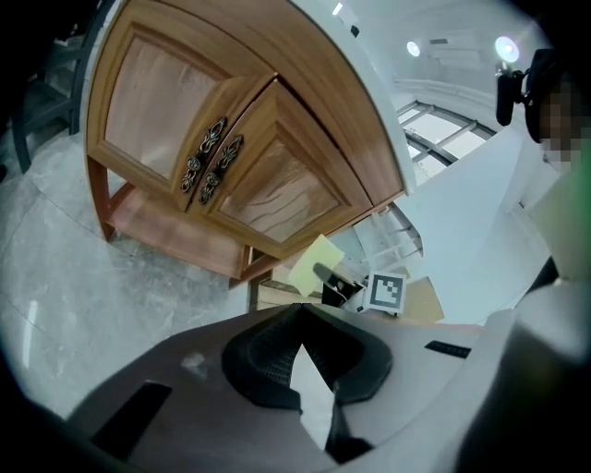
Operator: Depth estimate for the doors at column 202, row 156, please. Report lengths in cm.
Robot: Around 15.9 cm
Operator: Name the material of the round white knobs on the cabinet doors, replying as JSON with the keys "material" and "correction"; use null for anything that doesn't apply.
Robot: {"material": null, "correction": "The cabinet doors don't have round white knobs; they have dark, ornate, elongated handles."}
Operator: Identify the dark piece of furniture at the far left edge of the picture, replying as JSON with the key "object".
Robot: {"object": "what looks like a dark chair or stool, partly in view"}
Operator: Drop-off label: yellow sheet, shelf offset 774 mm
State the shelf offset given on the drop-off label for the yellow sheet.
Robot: The shelf offset on the label is 774 mm.
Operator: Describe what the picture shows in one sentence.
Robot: A tilted fisheye view from a gripper shows a wooden piece of furniture on a grey tiled floor, with a yellow sheet and a black-and-white square marker near the dark gripper jaws.
